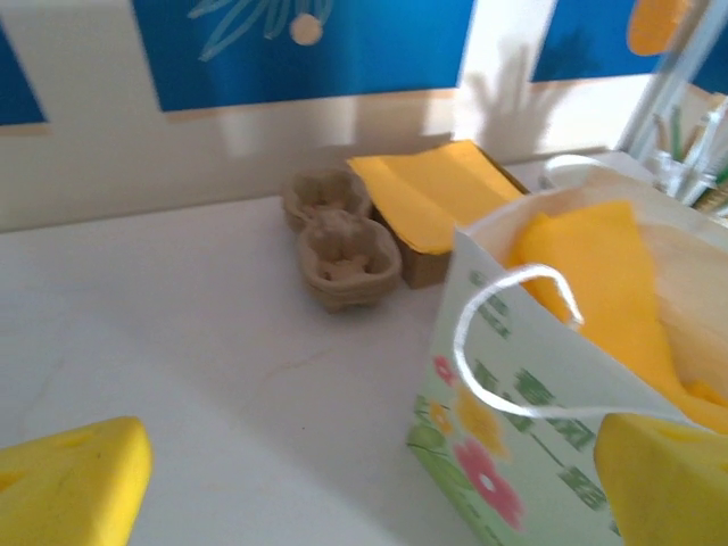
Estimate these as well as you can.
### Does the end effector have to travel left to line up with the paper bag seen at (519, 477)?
No.

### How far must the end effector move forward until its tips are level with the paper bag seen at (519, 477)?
114mm.

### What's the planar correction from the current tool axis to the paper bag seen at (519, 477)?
Right 88mm, down 149mm.

